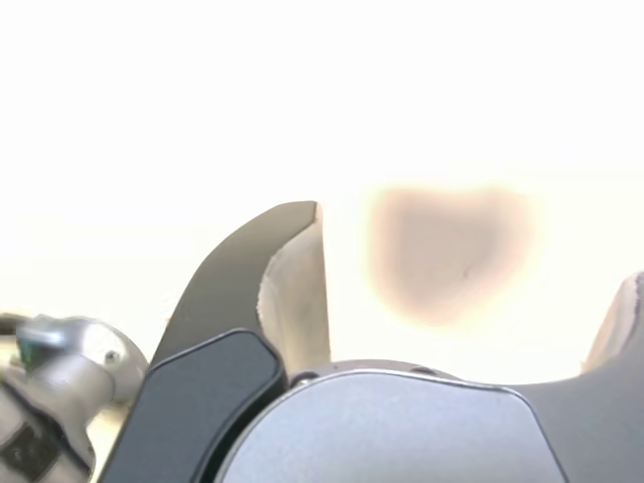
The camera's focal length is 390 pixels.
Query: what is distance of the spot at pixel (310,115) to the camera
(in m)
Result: 0.240
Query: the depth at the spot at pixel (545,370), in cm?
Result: 28.5
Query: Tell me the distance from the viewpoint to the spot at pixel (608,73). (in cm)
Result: 20.3
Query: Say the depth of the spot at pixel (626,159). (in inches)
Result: 8.6
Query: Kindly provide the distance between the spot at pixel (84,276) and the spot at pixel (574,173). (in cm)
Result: 37.3
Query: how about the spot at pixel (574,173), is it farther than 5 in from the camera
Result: yes
